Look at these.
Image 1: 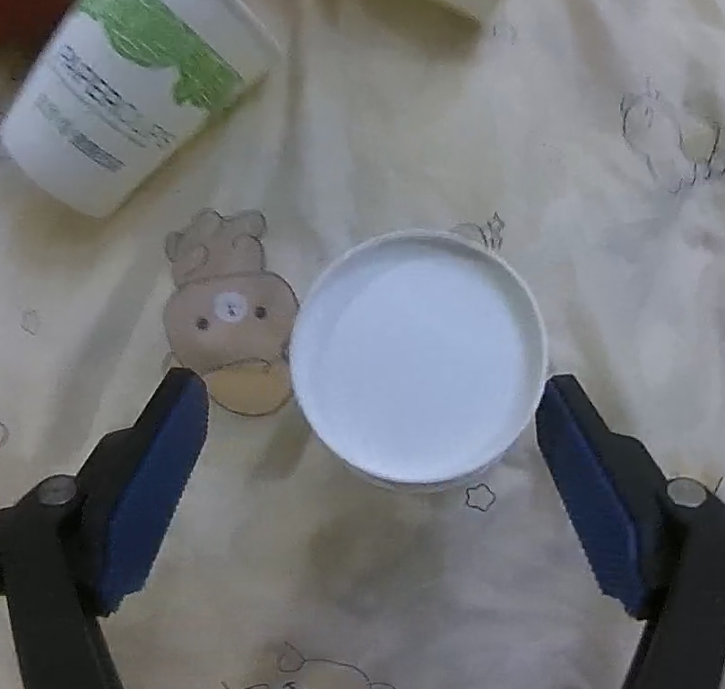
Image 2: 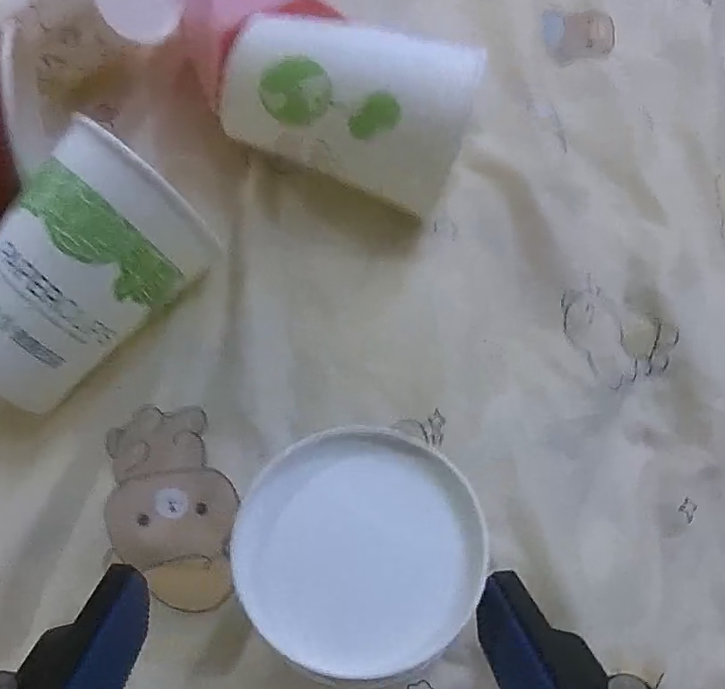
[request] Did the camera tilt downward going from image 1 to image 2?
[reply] no
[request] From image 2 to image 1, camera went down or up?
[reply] down
